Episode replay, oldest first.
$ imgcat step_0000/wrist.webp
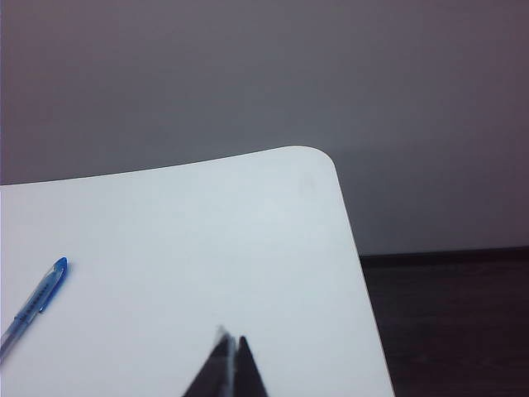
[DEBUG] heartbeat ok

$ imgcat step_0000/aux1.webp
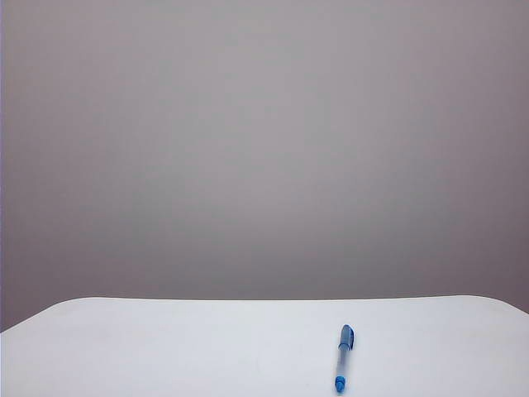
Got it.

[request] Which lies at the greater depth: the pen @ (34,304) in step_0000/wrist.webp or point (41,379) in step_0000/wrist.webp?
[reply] The pen @ (34,304) in step_0000/wrist.webp is farther.
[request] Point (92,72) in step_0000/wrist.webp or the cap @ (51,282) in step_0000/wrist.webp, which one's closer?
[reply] It looks like the cap @ (51,282) in step_0000/wrist.webp is nearer.
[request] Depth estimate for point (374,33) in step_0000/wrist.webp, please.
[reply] About 28 inches.
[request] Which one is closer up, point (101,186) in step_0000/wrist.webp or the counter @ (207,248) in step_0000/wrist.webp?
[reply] The counter @ (207,248) in step_0000/wrist.webp is closer.
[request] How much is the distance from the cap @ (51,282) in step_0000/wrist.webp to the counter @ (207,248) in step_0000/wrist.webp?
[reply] Around 6 inches.
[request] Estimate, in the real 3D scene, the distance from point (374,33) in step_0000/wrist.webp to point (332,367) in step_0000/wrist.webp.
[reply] I get 25 inches.
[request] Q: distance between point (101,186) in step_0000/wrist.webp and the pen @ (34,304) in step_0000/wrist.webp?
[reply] Approximately 7 inches.
